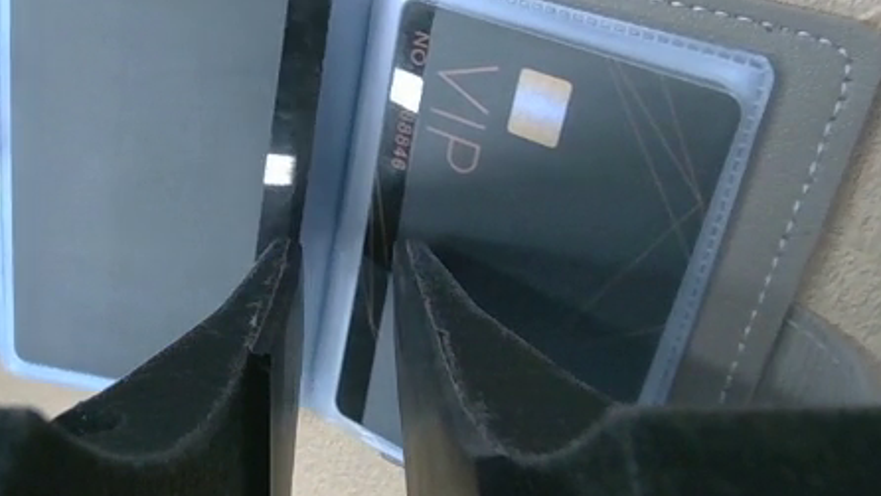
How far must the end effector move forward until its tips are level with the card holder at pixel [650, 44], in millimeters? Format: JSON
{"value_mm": 9}
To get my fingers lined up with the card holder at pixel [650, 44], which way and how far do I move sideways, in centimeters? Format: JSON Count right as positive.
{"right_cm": 4.4}
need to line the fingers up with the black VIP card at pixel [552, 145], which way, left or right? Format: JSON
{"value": "right"}
